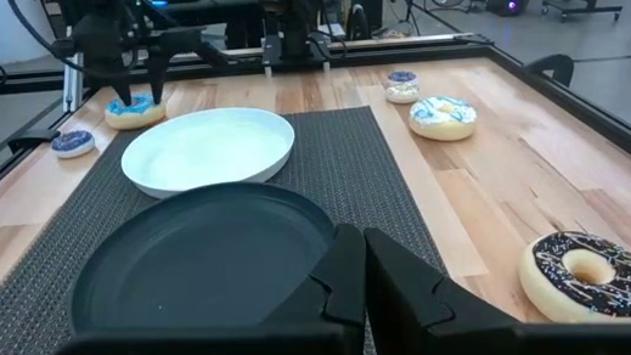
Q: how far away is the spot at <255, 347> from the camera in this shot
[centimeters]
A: Depth: 3.6cm.
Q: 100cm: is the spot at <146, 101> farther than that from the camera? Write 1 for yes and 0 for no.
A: 0
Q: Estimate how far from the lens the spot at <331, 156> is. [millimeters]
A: The spot at <331, 156> sits about 465mm away.
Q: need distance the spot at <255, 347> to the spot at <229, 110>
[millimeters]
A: Best guess: 527mm.
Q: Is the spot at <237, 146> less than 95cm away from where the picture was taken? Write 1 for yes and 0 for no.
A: 1
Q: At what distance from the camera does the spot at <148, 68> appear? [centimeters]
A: 53.9cm from the camera.
